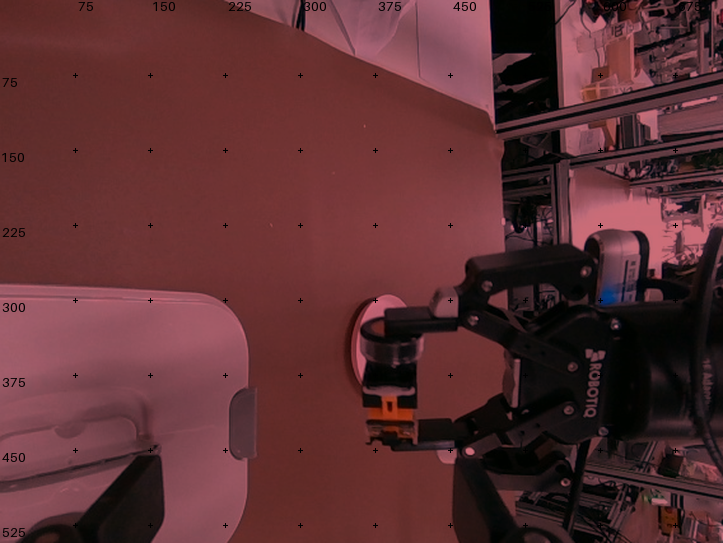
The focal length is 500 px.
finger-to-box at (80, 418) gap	9.8 inches
